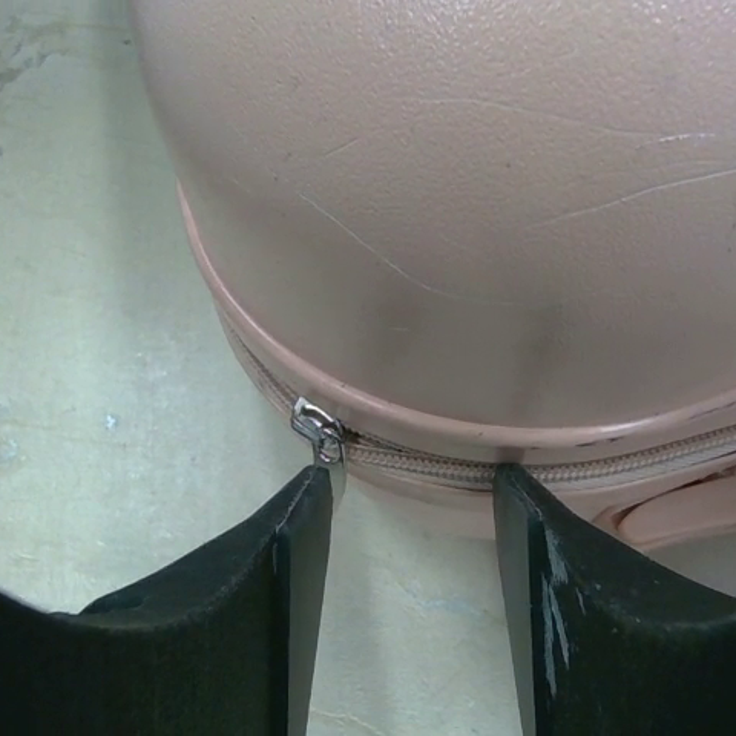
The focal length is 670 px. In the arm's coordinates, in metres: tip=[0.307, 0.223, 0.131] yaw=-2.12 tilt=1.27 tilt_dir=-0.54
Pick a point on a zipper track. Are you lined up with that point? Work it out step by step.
Zipper track: at (368, 451)
Spot straight below the gripper: (421, 634)
Error right in the picture ≈ -0.009 m
Error up in the picture ≈ 0.018 m
Picture right, in the arm's axes = (cos(yaw), sin(yaw)) = (cos(-2.12), sin(-2.12)) = (-0.522, -0.853)
Picture up, in the arm's axes = (-sin(yaw), cos(yaw)) = (0.853, -0.522)
Move = error right × picture right + error up × picture up = -0.009 × (-0.522, -0.853) + 0.018 × (0.853, -0.522) = (0.020, -0.002) m
New position = tip + move = (0.307, 0.223) + (0.020, -0.002) = (0.327, 0.221) m
Distance to move = √(0.020² + (-0.002)²) = 0.02010 m
Lined up (within 0.02 m)? 0.02010 ≥ 0.02, so no
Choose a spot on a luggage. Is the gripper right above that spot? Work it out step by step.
Luggage: at (617, 241)
Spot straight below the gripper: (421, 634)
Error right in the picture ≈ 0.033 m
Error up in the picture ≈ 0.021 m
Picture right, in the arm's axes = (cos(yaw), sin(yaw)) = (cos(-2.12), sin(-2.12)) = (-0.522, -0.853)
Picture up, in the arm's axes = (-sin(yaw), cos(yaw)) = (0.853, -0.522)
Move = error right × picture right + error up × picture up = 0.033 × (-0.522, -0.853) + 0.021 × (0.853, -0.522) = (0.001, -0.039) m
New position = tip + move = (0.307, 0.223) + (0.001, -0.039) = (0.308, 0.184) m
Distance to move = √(0.001² + (-0.039)²) = 0.039 m
Lined up (within 0.02 m)? 0.039 ≥ 0.02, so no
